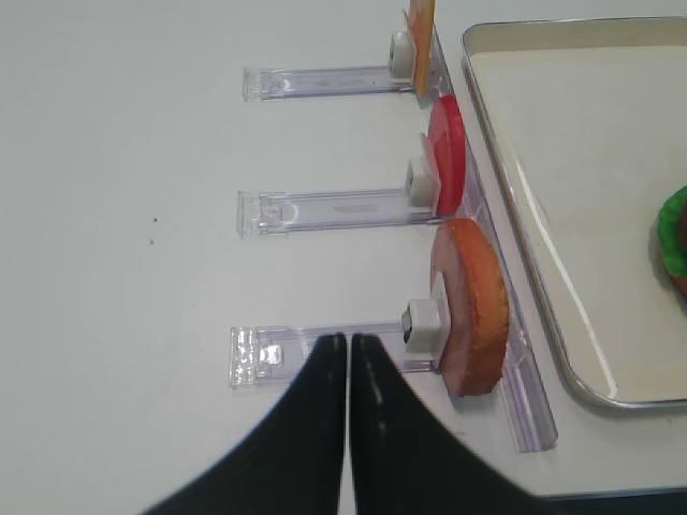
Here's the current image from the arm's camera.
how far sideways is the white tray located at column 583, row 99 from the tool tip
Answer: 8.2 inches right.
How far must I push the gripper forward so the fingertips line up with the white tray?
Answer: 14.3 inches.
